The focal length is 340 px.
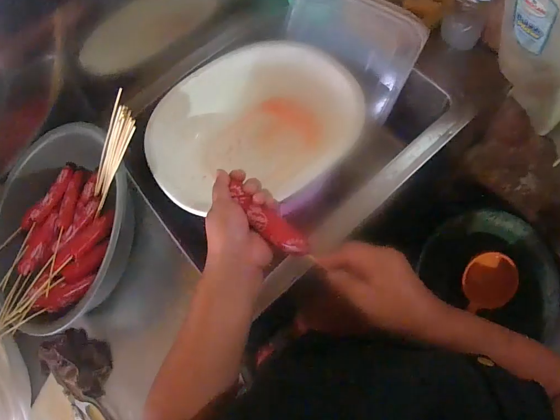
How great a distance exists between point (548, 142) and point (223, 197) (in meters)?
0.693

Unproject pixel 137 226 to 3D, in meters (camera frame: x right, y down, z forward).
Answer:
(-0.225, 0.021, 0.503)

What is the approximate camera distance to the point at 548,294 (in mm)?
697

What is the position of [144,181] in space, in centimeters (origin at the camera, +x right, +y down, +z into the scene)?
(-22.8, -5.1, 54.0)

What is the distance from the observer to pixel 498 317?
0.825 meters

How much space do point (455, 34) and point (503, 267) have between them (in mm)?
661

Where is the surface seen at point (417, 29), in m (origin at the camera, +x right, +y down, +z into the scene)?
(0.206, -0.298, 0.459)

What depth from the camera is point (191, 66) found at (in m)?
0.613

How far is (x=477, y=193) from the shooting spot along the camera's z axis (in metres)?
0.820

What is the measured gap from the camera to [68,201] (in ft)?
1.606

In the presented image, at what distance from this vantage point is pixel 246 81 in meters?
0.597

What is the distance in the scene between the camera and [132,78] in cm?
61.5

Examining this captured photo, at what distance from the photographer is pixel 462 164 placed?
805 mm

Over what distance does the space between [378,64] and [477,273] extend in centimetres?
66.3

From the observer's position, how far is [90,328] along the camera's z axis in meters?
0.490
